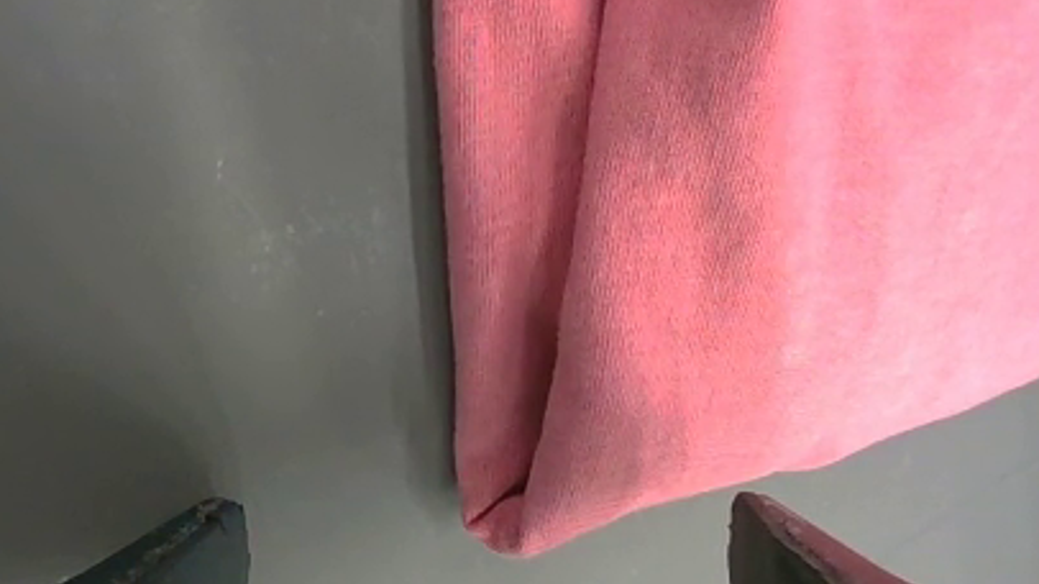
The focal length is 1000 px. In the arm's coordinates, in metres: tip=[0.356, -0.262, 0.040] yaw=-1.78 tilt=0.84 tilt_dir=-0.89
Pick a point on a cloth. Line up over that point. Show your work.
Cloth: at (835, 70)
Going straight down, the gripper lands at: (405, 478)
Gap right in the picture ≈ 0.053 m
Gap up in the picture ≈ 0.064 m
Picture right, in the arm's axes = (cos(yaw), sin(yaw)) = (cos(-1.78), sin(-1.78)) = (-0.208, -0.978)
Picture up, in the arm's axes = (-sin(yaw), cos(yaw)) = (0.978, -0.208)
Move = gap right × picture right + gap up × picture up = 0.053 × (-0.208, -0.978) + 0.064 × (0.978, -0.208) = (0.052, -0.065) m
Target = tip + move = (0.356, -0.262) + (0.052, -0.065) = (0.408, -0.327) m
Length of the move = √(0.052² + (-0.065)²) = 0.083 m
Lined up already (within 0.02 m)? 0.083 ≥ 0.02, so no
